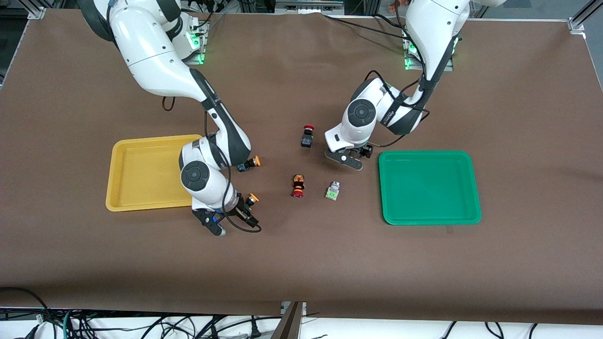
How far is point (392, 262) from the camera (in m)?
1.005
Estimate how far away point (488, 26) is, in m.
1.316
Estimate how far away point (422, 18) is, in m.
0.657
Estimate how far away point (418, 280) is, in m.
0.988
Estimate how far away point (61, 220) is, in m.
1.050
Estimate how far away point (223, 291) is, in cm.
97.5
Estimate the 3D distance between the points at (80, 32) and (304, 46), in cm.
95.0
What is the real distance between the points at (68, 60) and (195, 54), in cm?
51.5
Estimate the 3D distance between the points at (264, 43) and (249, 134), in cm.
40.8
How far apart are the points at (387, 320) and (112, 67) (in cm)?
139.4
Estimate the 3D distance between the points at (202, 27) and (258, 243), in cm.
92.7
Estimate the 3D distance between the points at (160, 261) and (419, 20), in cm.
100.8
